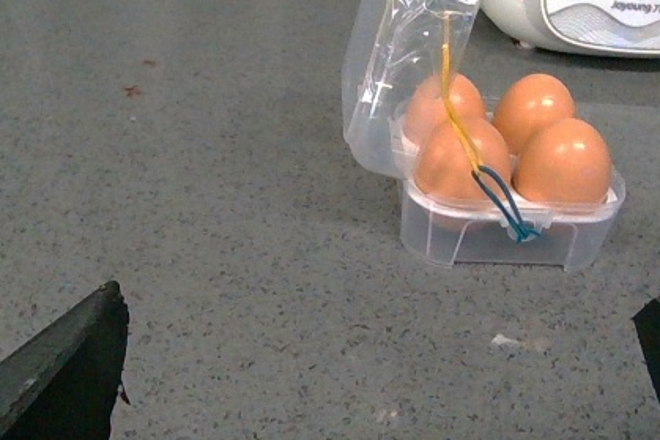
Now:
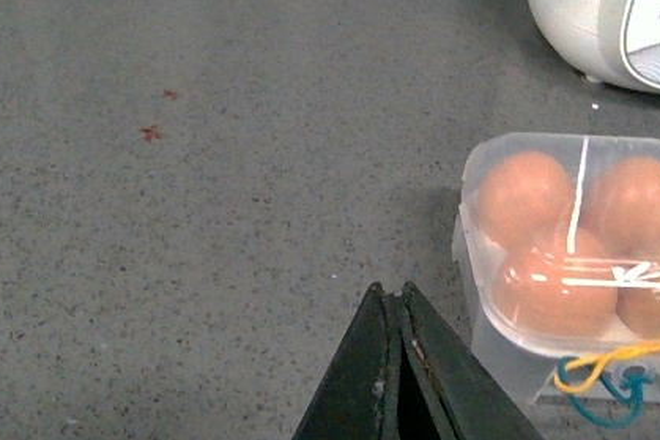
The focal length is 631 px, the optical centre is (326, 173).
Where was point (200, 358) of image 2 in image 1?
[173, 242]
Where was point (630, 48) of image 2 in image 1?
[550, 9]
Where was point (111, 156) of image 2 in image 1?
[97, 109]
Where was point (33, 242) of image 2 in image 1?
[31, 169]
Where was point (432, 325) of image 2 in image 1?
on the gripper
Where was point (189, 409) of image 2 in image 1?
[164, 274]
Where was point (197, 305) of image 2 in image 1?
[171, 207]
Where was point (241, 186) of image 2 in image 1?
[211, 127]
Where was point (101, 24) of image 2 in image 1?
[87, 13]
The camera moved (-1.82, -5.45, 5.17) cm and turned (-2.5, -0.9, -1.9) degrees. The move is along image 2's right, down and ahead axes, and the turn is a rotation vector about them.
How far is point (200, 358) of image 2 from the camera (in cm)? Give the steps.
Same point in image 1: (173, 242)
Lens distortion: small
Corrected for the turn = (173, 242) rotated by (2.5, 0.9, 1.9) degrees = (182, 209)
Parallax in y = 209 − 358 = -149 px
Pixels from centre = 209 − 173 = 36 px
Depth = (focal length × move down − pixels from centre × move ahead) / parallax = (631 × (-5.45) − 36 × 5.17) / (-149) = (-3438.95 − 186.12) / (-149) = -3625.07 / (-149) = 24.3 cm
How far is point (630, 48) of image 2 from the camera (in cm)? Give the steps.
Same point in image 1: (550, 9)
Lens distortion: small
Corrected for the turn = (550, 9) rotated by (2.5, 0.9, 1.9) degrees = (570, -14)
Parallax in y = -14 − 48 = -62 px
Pixels from centre = -14 − 173 = -187 px
Depth = (focal length × move down − pixels from centre × move ahead) / parallax = (631 × (-5.45) − (-187) × 5.17) / (-62) = (-3438.95 − (-966.79)) / (-62) = -2472.16 / (-62) = 39.9 cm
